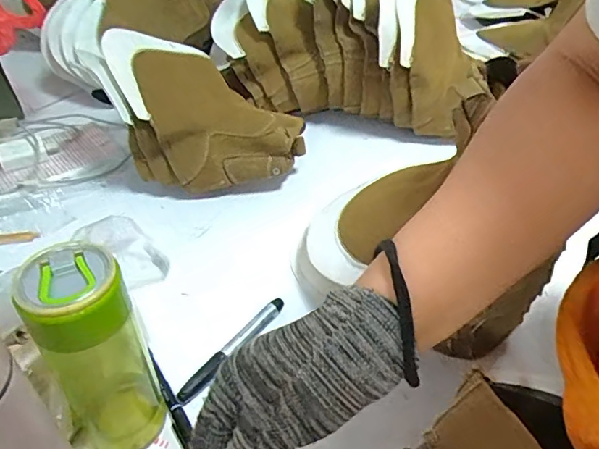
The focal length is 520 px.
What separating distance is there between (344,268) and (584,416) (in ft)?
0.745

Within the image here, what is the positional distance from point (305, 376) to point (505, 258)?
124 mm

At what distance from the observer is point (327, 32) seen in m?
0.770

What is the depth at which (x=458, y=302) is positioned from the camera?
0.867 feet

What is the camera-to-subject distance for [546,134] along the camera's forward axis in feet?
0.943

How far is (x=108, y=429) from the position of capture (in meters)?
0.424

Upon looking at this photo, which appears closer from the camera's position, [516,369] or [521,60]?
[516,369]

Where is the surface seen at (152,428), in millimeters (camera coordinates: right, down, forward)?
(-122, 170, 436)

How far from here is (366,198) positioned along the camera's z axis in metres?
0.544

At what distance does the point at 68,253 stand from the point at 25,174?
16.87 inches

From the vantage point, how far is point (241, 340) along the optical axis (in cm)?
50.1

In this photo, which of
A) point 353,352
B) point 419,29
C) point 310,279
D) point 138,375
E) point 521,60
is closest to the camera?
point 353,352

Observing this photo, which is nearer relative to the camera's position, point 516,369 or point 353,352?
point 353,352

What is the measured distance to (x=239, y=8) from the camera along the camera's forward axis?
2.840ft

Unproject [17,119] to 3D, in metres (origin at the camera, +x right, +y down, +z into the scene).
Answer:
(-0.404, -0.151, 0.754)

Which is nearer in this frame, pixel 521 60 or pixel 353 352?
pixel 353 352

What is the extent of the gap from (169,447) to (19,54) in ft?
2.730

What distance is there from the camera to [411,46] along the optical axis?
69.4cm

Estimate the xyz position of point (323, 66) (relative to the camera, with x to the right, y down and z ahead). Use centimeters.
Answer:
(3.6, -23.6, 77.9)

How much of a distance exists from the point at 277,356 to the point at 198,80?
1.762 feet

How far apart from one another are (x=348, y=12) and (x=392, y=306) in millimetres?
608

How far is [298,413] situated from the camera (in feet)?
0.767

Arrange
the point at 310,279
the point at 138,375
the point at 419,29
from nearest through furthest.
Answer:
the point at 138,375 → the point at 310,279 → the point at 419,29
